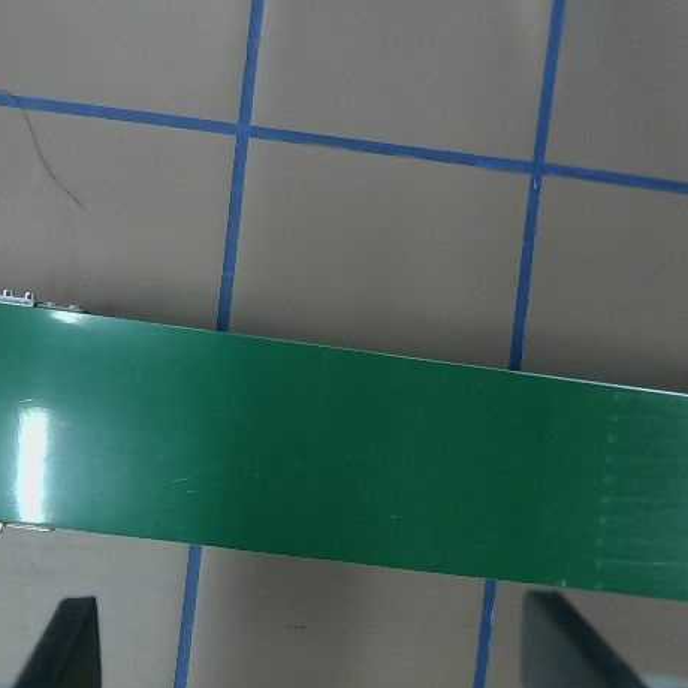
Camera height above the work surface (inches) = 21.8
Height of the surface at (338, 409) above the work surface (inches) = 3.0
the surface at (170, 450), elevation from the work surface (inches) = 2.9
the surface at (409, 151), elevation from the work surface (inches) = 0.0
